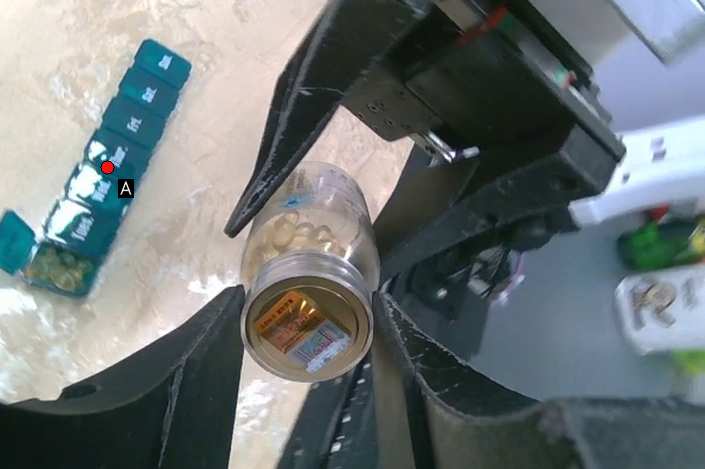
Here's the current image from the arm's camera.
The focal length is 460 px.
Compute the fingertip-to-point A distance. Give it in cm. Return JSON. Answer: {"result_cm": 22.6}
